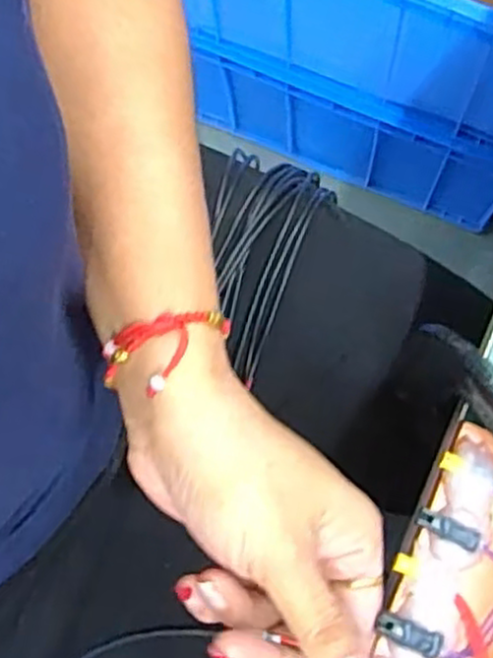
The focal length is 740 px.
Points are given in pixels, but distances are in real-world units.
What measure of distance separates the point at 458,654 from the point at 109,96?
0.847 feet

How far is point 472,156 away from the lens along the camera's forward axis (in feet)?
2.94

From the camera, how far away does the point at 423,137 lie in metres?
0.91

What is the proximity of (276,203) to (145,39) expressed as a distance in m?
0.19

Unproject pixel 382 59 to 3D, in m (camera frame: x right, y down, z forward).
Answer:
(0.154, -0.303, 0.828)

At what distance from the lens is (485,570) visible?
0.29 meters

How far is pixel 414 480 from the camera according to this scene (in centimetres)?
41.8

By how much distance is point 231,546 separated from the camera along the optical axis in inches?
10.42

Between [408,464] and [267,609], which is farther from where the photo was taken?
[408,464]

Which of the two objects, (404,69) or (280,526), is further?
(404,69)

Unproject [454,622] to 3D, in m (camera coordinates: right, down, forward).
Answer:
(0.083, 0.117, 0.284)

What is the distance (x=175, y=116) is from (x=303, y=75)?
66.0 centimetres

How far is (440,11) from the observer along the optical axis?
705 millimetres

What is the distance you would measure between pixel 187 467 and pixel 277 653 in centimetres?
8.0

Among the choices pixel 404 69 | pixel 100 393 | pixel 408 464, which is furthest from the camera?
pixel 404 69

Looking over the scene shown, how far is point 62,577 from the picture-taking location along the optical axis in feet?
1.41

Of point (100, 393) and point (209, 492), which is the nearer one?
point (209, 492)

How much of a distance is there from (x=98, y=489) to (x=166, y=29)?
10.33 inches

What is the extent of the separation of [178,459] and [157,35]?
0.17m

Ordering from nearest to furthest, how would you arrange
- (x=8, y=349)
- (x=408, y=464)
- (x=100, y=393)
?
(x=8, y=349), (x=100, y=393), (x=408, y=464)

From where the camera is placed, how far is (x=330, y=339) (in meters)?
0.45

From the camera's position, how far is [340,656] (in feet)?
0.87

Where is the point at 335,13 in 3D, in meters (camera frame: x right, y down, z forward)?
(0.095, -0.335, 0.788)
